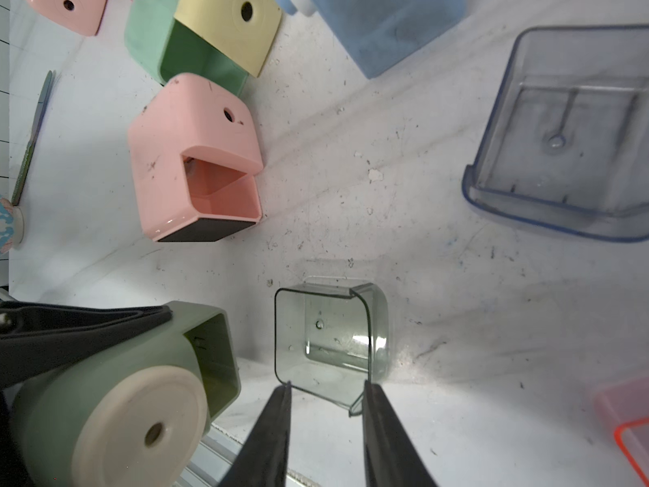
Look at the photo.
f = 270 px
### Kindly provide the distance between the tabletop at x=455, y=295 and pixel x=175, y=21. A rough figure will do. Use a full sentence.
From the tabletop at x=455, y=295 to pixel x=175, y=21 it is 20 cm.

### Estimate the camera's range to pixel x=52, y=50. A rough figure will do. Use a full sentence.
The distance between the lens and pixel x=52, y=50 is 36 cm.

### Give me the depth of the tray at x=328, y=342. A rough figure will do. Use a full sentence.
From where the picture was taken, the tray at x=328, y=342 is about 17 cm away.

